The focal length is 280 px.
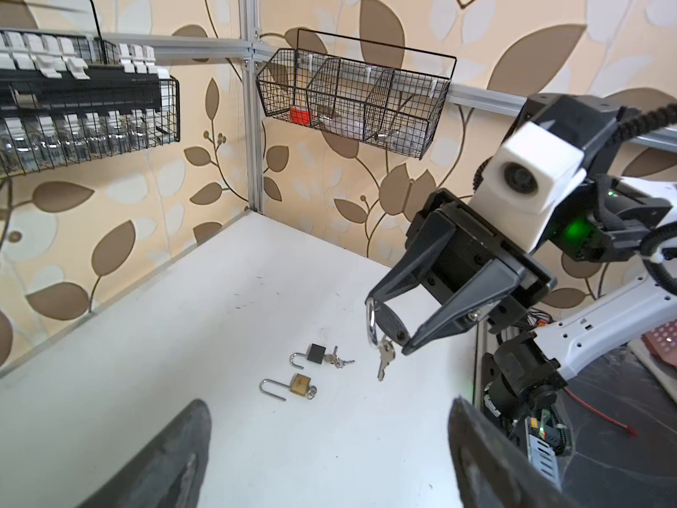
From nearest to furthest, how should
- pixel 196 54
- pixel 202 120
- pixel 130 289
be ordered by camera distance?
pixel 196 54 < pixel 130 289 < pixel 202 120

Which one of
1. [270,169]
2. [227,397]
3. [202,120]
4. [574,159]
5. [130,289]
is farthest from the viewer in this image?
[270,169]

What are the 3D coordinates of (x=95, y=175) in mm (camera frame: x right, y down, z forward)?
(-437, -132, 494)

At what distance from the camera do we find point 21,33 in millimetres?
263

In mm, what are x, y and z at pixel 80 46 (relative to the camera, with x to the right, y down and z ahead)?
(-365, -274, 389)

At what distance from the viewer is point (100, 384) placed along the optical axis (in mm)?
446

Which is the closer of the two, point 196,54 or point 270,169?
point 196,54

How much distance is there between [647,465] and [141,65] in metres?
0.939

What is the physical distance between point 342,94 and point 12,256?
667mm

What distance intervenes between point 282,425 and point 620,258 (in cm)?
46.0

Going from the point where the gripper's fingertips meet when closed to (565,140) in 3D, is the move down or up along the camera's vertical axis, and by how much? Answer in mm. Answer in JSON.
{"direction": "up", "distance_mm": 101}

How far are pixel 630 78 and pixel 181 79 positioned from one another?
82.8cm

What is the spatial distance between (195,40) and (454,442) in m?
0.740

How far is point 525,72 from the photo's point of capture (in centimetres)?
53.5

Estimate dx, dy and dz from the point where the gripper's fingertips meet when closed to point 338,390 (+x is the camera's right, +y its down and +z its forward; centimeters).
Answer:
(0.2, 17.3, 40.2)

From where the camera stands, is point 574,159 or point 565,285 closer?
point 574,159

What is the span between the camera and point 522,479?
6.3 cm

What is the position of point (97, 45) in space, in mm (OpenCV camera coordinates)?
(-359, -288, 409)

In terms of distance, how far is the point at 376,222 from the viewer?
824mm

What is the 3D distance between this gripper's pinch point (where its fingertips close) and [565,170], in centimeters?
14.7

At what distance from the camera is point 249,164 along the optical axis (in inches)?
34.07

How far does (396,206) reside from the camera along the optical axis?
77.5 centimetres

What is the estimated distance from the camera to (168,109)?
15.83 inches

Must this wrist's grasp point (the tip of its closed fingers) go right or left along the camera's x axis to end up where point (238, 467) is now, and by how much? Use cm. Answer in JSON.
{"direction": "left", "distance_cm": 13.8}

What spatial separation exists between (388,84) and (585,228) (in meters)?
0.492

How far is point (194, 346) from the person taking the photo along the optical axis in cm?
52.1

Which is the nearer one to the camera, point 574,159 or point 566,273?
point 574,159
